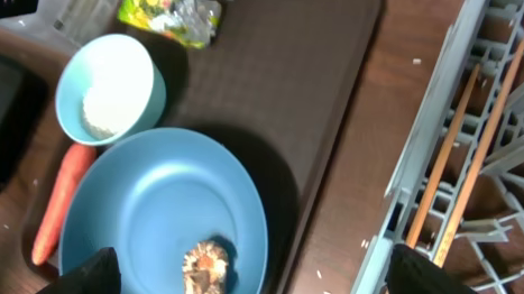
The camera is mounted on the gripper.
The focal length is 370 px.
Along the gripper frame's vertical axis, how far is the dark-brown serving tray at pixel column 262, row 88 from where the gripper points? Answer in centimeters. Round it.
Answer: down 3 centimeters
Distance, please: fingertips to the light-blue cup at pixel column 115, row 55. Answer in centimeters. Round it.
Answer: roughly 36 centimeters
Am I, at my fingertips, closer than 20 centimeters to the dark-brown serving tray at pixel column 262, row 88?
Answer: no
